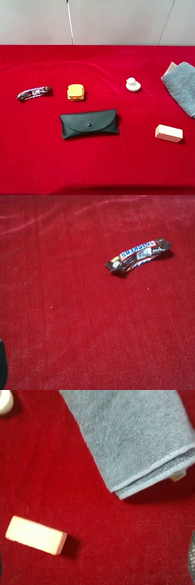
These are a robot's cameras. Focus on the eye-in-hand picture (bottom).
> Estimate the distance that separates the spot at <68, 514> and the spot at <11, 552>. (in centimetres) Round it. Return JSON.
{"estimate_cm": 9}
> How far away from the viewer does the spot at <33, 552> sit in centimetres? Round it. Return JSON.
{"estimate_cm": 32}
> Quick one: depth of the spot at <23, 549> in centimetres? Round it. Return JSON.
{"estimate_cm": 32}
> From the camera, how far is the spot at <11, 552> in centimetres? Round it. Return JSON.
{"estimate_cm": 32}
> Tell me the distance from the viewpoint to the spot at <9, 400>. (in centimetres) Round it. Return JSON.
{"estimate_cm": 34}
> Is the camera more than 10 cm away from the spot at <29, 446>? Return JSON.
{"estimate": true}
